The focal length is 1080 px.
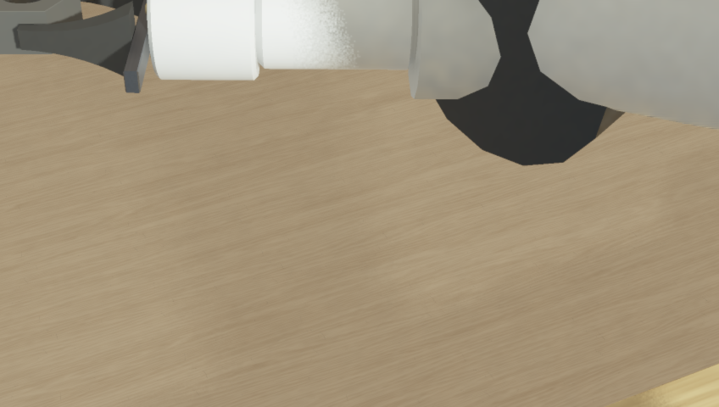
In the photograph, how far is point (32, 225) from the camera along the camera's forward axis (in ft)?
7.27

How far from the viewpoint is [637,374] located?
70.16 inches

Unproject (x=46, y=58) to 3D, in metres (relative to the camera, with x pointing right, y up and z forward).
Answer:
(-0.822, 0.382, 2.825)

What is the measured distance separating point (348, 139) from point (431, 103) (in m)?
0.24

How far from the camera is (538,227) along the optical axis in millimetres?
2119

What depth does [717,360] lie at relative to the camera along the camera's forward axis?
1797 mm

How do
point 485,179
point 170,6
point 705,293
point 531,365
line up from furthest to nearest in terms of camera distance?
point 485,179, point 705,293, point 531,365, point 170,6

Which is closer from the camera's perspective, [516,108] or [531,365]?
[516,108]

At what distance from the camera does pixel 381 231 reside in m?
2.14

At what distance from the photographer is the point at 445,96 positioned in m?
0.47

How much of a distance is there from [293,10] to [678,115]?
17.2cm

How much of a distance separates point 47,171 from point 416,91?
2042 mm

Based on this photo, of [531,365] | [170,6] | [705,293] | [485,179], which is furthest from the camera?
[485,179]

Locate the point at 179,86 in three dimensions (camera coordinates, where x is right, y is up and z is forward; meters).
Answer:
(-0.446, 0.291, 2.664)

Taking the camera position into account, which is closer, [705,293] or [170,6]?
[170,6]

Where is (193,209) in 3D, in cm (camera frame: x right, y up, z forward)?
(-34.4, -1.3, 223.1)

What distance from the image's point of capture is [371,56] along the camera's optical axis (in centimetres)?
46.2

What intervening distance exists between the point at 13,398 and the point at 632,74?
5.405 ft

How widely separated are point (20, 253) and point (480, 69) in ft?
6.06

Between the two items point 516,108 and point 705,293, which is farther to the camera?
point 705,293

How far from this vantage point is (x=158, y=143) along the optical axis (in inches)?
96.44

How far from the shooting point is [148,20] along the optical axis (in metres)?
0.44

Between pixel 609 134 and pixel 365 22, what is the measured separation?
2.01 meters
